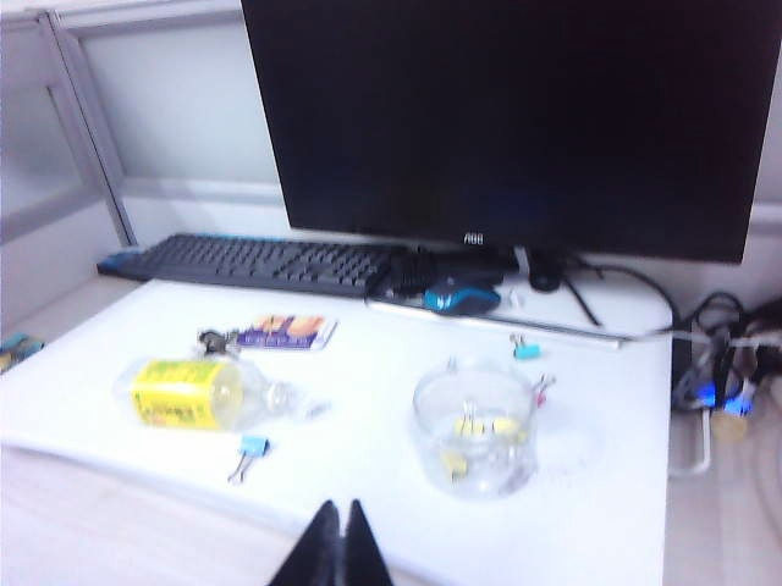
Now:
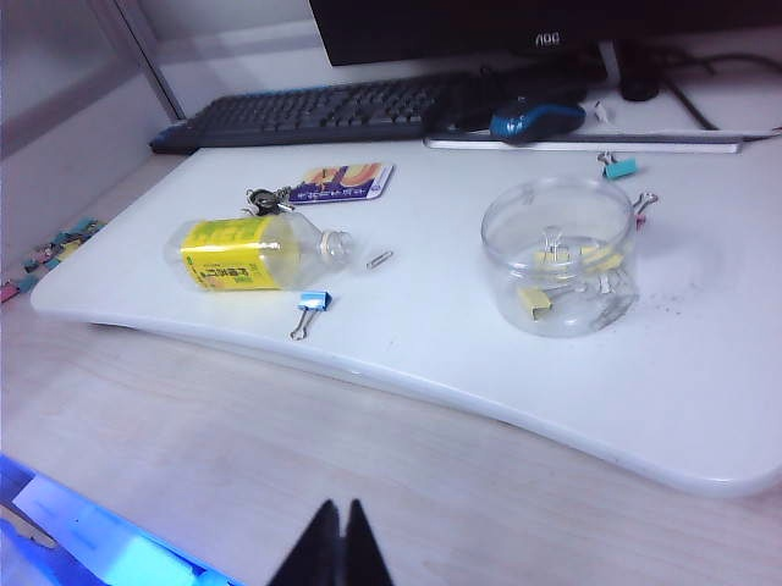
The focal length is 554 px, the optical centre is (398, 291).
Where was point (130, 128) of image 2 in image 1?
[81, 249]
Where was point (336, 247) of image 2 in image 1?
[281, 397]
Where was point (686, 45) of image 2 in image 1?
[581, 255]
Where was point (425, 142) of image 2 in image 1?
[366, 302]
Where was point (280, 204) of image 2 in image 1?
[227, 345]
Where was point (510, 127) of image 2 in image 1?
[440, 303]
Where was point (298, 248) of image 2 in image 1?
[244, 394]
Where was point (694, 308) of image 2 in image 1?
[581, 482]
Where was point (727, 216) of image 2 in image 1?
[608, 403]
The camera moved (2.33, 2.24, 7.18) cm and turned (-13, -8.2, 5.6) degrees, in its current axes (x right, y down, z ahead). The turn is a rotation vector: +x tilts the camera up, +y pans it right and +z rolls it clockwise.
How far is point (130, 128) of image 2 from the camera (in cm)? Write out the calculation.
In image 1: (81, 249)
Lens distortion: small
Corrected for the turn = (81, 249) rotated by (13, 8.2, -5.6) degrees = (161, 153)
Disparity in x = 161 − 130 = 31 px
Pixels from centre = 161 − 398 = -237 px
Depth = (focal length × move right − pixels from centre × move ahead) ÷ disparity = (554 × 2.33 − (-237) × 7.18) ÷ 31 = (1290.82 − (-1701.66)) ÷ 31 = 2992.48 ÷ 31 = 96.5 cm
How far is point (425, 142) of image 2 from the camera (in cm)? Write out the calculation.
In image 1: (366, 302)
Lens distortion: small
Corrected for the turn = (366, 302) rotated by (13, 8.2, -5.6) degrees = (441, 174)
Disparity in y = 174 − 142 = 32 px
Pixels from centre = 174 − 291 = -117 px
Depth = (focal length × move down − pixels from centre × move ahead) ÷ disparity = (554 × 2.24 − (-117) × 7.18) ÷ 32 = (1240.96 − (-840.06)) ÷ 32 = 2081.02 ÷ 32 = 65.0 cm
